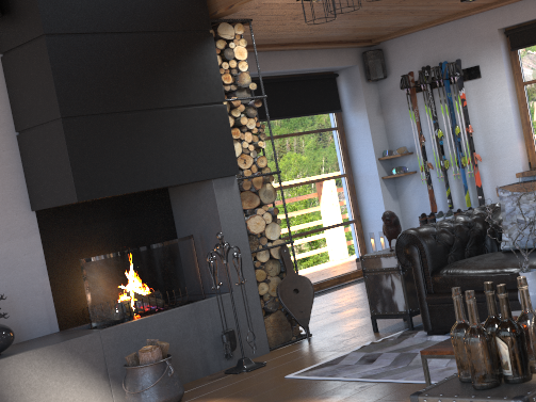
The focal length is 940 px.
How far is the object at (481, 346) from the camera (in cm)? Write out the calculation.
Edge pixels: (471, 290), (486, 389)
Actual span ≈ 29.1 cm
Span in the image = sqrt((486 - 471)^2 + (389 - 290)^2) = 100 px
Distance = focal length * actual span / span in the image = 940 * 29.1 / 100 = 273.5 cm
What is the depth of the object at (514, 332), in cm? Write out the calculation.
Edge pixels: (502, 284), (517, 383)
Actual span ≈ 29.2 cm
Span in the image = sqrt((517 - 502)^2 + (383 - 284)^2) = 100 px
Distance = focal length * actual span / span in the image = 940 * 29.2 / 100 = 274.5 cm
